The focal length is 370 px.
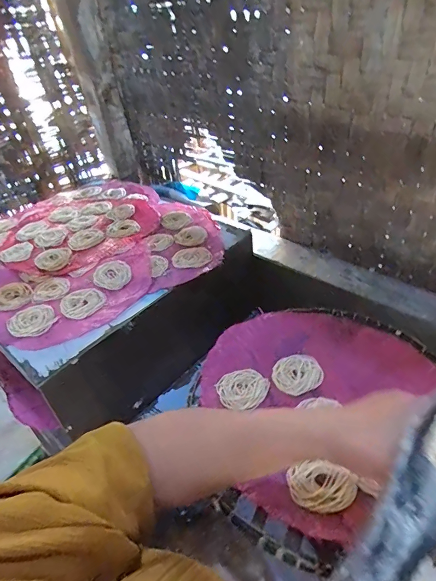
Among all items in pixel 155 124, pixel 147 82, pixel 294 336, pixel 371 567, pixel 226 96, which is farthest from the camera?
pixel 155 124

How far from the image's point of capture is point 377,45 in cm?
63.8

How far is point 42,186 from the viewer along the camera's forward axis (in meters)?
1.310

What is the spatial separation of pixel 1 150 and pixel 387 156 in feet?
3.671

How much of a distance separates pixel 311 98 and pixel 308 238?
359 millimetres

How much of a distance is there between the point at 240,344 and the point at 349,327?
192mm

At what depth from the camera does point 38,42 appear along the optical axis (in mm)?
1074

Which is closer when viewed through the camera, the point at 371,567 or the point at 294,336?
the point at 371,567

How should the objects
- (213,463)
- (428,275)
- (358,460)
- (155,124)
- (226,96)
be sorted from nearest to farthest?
(358,460)
(213,463)
(428,275)
(226,96)
(155,124)

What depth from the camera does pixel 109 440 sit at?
0.328 meters

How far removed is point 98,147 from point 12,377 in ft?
2.868

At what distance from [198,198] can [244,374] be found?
898 mm

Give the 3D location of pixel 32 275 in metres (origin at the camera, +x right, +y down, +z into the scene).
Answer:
(-0.376, -0.030, 0.753)

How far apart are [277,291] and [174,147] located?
65.0 cm

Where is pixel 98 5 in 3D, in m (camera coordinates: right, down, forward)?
(-0.332, -0.791, 1.025)

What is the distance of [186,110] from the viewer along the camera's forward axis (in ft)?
3.613

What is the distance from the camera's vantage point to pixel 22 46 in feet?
3.521

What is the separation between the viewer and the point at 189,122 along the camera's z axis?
1.118m

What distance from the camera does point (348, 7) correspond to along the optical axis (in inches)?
25.05

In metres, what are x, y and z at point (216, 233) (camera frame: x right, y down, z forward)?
(-0.004, -0.127, 0.836)

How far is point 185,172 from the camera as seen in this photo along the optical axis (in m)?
1.472

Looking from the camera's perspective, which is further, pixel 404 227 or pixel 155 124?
pixel 155 124

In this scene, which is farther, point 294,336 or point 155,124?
point 155,124
